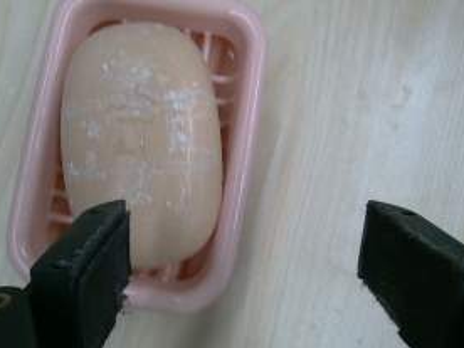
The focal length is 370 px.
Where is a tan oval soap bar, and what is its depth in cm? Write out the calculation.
Pixel: (140, 135)
Edges: (131, 23), (151, 266)
Span in pixels = sqrt((151 - 131)^2 + (266 - 23)^2) = 244 px
Actual span ≈ 8.8 cm
Depth = focal length * actual span / span in pixels = 370 * 8.8 / 244 = 13.3 cm
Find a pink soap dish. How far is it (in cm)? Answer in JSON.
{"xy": [180, 288], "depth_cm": 13.3}
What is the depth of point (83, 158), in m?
0.125
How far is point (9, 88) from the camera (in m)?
0.172
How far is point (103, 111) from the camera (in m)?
0.125
